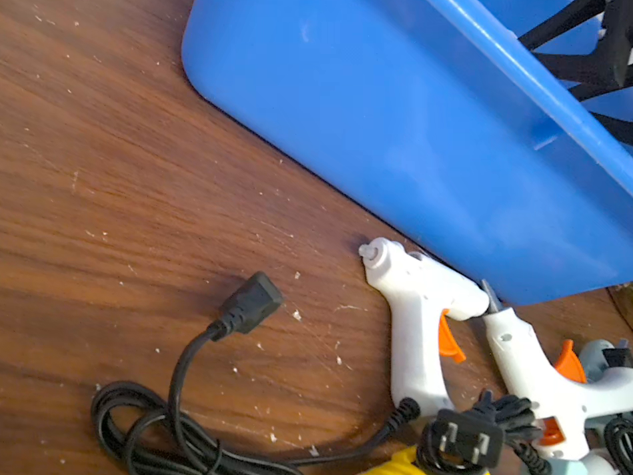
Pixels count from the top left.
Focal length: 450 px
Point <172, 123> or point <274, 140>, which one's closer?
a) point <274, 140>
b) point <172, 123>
b)

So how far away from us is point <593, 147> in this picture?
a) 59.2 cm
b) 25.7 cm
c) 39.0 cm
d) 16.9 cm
b)

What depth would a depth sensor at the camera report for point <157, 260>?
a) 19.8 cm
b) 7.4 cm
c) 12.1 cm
a)

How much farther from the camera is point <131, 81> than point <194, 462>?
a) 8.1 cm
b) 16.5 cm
a)

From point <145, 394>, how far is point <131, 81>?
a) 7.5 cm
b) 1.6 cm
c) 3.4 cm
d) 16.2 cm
d)

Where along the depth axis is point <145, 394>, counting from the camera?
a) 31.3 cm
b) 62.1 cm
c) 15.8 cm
c)

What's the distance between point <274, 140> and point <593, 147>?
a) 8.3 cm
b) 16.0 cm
b)

